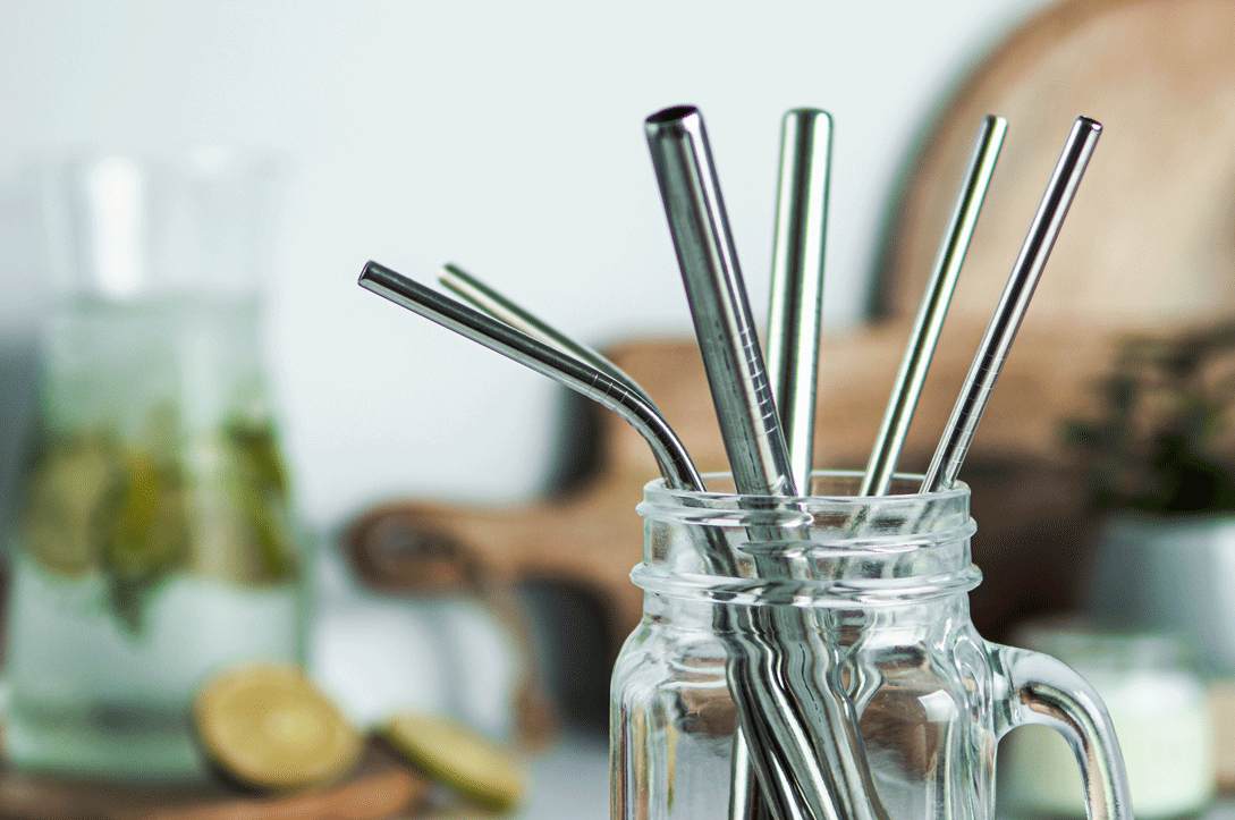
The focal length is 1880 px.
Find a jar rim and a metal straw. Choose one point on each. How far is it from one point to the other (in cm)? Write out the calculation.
Jar rim: at (809, 499), depth ~ 37.1 cm
Metal straw: at (719, 302), depth ~ 35.1 cm
Gap across the image ~ 4.2 cm
Depth gap = 37.1 - 35.1 = 2.0 cm
Distance = sqrt(gap across the image**2 + depth gap**2) = sqrt(4.2**2 + 2.0**2) = 4.7 cm
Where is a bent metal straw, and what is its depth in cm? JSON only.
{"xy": [552, 370], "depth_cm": 35.8}
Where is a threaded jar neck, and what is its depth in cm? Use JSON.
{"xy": [806, 543], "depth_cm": 37.1}
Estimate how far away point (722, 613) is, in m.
0.386
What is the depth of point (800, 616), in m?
0.376
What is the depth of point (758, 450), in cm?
37.1
